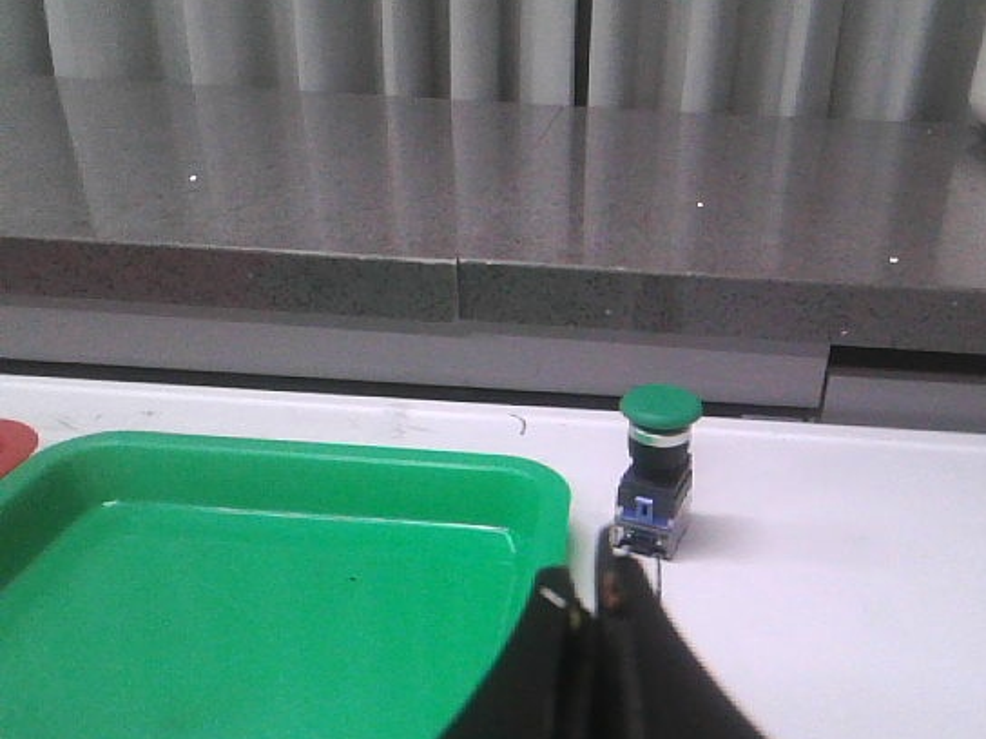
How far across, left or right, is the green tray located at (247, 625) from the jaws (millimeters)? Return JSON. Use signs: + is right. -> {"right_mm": -139}
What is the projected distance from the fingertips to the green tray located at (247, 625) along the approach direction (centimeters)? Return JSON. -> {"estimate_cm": 21.3}
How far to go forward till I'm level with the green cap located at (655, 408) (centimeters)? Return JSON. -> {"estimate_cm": 27.7}
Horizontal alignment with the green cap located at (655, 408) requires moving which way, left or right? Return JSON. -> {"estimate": "right"}
